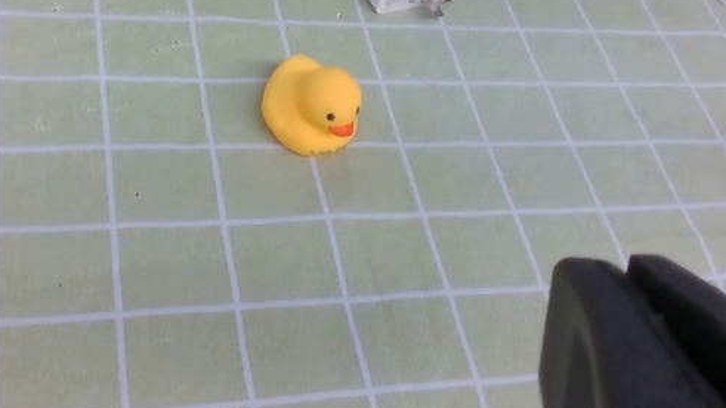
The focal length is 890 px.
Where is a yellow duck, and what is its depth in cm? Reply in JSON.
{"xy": [311, 99], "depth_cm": 40.4}
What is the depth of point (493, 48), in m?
0.503
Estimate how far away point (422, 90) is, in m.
0.470
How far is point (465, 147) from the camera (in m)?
0.452
